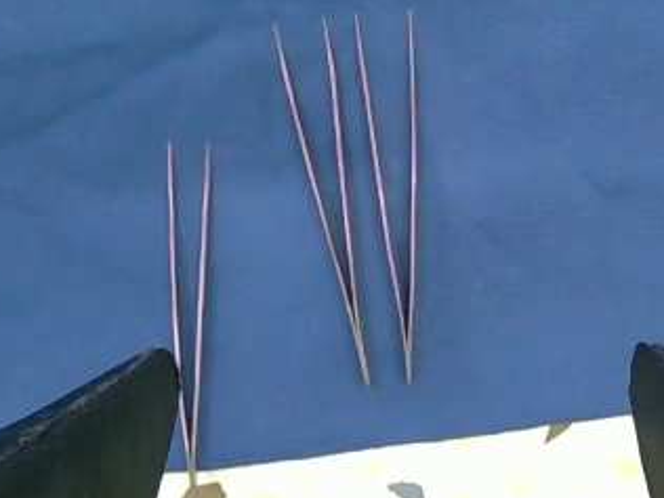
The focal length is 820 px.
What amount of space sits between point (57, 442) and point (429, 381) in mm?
212

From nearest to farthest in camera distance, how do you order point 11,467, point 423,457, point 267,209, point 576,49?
point 11,467 < point 576,49 < point 267,209 < point 423,457

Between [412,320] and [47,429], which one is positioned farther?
[412,320]

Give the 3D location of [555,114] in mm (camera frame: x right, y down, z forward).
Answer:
(76, -46, 272)

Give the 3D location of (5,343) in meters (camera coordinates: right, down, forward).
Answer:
(-0.113, 0.033, 0.305)

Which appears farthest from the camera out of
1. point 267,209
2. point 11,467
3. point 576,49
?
point 267,209

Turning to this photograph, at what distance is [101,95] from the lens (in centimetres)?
27.6

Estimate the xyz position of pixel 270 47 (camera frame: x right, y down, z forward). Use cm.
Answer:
(-1.9, -6.5, 26.8)

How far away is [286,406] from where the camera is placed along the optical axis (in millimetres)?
310

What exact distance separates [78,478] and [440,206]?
7.50 inches

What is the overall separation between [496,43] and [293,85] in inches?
2.70

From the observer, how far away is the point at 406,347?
0.299m

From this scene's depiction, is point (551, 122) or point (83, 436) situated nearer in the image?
point (83, 436)

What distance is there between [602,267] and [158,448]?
19.5 centimetres

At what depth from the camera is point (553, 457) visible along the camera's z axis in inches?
12.57

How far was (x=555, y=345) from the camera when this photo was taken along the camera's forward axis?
299 millimetres

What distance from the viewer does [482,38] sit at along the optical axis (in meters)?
0.264

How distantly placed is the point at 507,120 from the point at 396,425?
4.80 inches

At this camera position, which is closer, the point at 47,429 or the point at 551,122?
the point at 47,429

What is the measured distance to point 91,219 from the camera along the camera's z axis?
289mm

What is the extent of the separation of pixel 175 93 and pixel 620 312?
0.575ft

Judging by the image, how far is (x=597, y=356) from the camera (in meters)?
0.300

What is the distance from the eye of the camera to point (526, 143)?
27.6 centimetres
